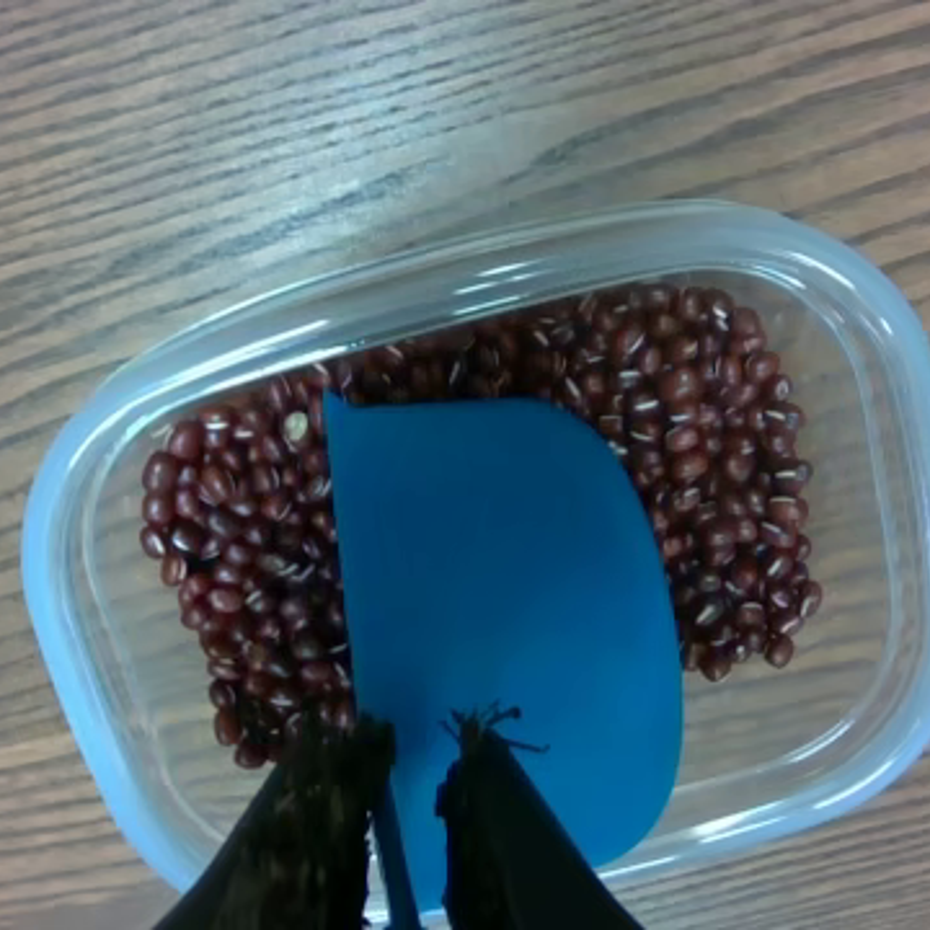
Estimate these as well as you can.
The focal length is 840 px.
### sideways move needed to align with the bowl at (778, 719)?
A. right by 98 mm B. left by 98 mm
A. right by 98 mm

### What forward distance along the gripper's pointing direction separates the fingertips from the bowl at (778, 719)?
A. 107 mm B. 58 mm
A. 107 mm

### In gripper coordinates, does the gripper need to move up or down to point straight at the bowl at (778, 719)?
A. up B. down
B. down

